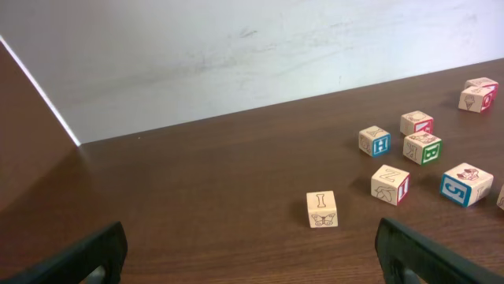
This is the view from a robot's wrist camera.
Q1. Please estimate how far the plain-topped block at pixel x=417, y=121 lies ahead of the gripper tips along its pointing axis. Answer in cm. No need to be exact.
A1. ~27 cm

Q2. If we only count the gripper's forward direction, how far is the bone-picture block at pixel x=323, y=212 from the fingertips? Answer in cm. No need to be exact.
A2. ~14 cm

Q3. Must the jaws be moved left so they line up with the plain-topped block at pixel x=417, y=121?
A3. Nope

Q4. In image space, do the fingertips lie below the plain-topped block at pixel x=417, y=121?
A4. Yep

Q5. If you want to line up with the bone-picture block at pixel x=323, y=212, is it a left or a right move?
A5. Right

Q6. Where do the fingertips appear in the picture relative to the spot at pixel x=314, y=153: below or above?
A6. Below

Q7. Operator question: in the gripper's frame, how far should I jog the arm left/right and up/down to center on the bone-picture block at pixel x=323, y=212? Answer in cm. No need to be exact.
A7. Right: 8 cm; down: 12 cm

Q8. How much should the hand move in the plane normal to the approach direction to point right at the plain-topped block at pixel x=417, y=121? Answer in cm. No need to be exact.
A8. Right: 24 cm; down: 6 cm

